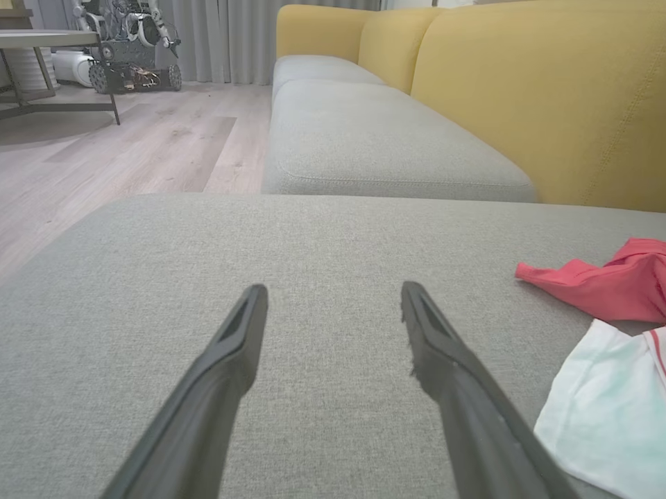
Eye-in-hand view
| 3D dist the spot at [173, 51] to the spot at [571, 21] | 3112 millimeters |
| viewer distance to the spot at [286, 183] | 639 millimeters |
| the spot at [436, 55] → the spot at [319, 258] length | 1301 millimeters |
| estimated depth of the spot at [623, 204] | 656 millimeters |
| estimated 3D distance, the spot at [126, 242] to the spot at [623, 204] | 850 millimeters |
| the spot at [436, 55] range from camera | 1307 millimeters |
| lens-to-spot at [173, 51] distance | 2890 millimeters |
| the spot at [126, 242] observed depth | 344 millimeters |
